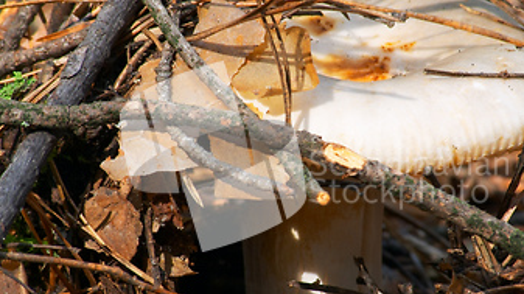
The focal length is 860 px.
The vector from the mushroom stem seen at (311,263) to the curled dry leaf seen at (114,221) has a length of 2.1 inches.
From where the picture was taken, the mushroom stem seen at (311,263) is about 8.6 inches away.
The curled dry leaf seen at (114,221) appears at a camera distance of 7.6 inches.
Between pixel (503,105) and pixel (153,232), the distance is 3.2 inches.
